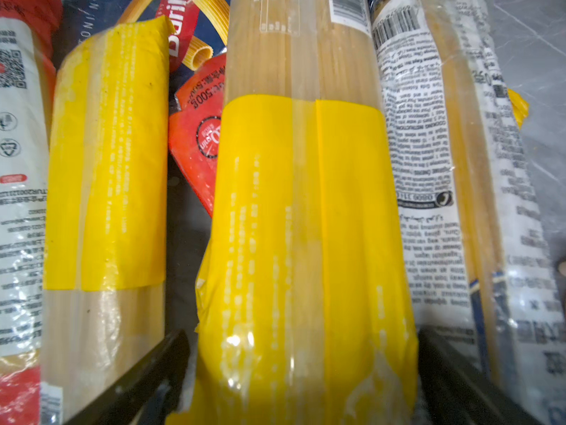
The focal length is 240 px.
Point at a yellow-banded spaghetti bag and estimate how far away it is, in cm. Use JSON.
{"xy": [106, 214], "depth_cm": 12.3}
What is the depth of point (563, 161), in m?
0.18
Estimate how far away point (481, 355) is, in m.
0.08
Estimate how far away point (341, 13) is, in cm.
11.9
